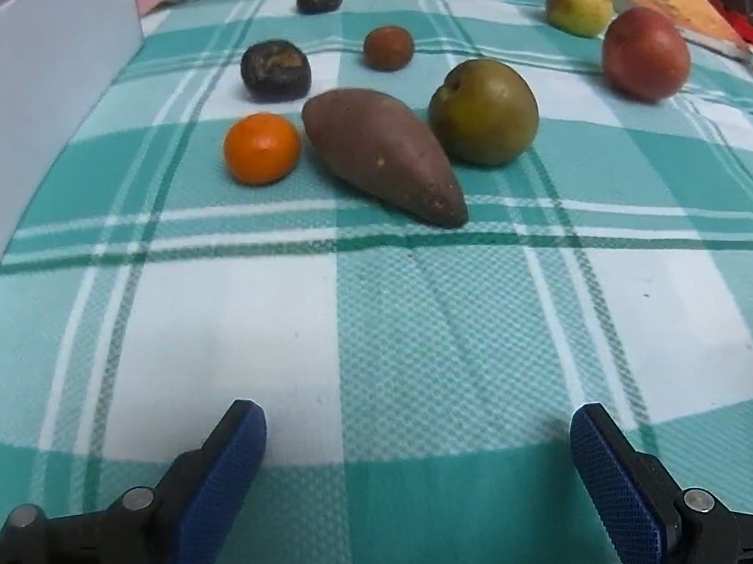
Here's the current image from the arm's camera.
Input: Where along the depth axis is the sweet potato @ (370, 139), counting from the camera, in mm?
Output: 160 millimetres
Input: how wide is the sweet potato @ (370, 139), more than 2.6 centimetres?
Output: yes
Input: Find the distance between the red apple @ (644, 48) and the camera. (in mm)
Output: 235 millimetres
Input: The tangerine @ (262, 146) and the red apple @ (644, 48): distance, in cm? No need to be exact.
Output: 24 centimetres
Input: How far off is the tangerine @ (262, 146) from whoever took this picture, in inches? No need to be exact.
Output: 7 inches
